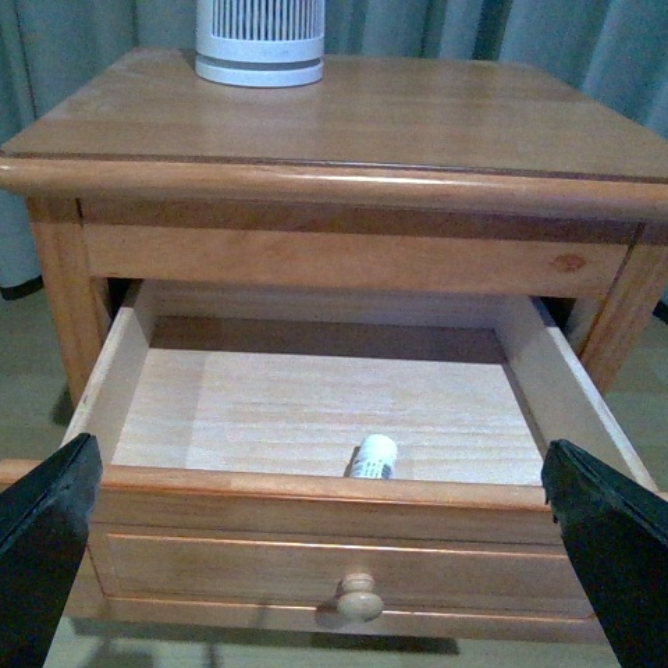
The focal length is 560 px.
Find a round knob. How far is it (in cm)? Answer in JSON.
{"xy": [361, 601], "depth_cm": 30.0}
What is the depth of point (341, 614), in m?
0.309
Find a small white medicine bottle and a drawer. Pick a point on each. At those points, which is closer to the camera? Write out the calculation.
Small white medicine bottle: at (372, 454), depth ~ 39.4 cm
Drawer: at (311, 507), depth ~ 27.3 cm
Comparison: 27.3 < 39.4
Answer: drawer
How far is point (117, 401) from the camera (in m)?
0.420
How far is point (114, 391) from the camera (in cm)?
40.9
